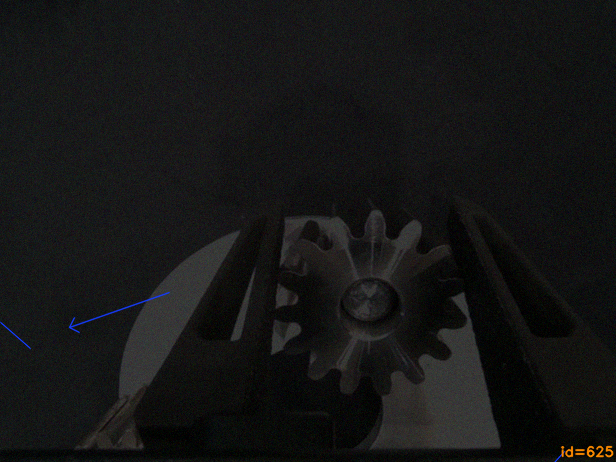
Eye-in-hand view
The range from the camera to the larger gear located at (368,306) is 4.2 inches.
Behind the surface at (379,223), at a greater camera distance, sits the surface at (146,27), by 1.3 inches.
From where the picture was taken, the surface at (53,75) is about 5.6 inches away.
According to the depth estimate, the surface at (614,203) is 5.3 inches from the camera.
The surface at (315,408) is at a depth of 6.0 inches.
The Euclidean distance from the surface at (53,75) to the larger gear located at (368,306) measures 5.0 inches.
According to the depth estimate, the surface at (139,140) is 5.6 inches from the camera.
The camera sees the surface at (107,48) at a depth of 5.5 inches.
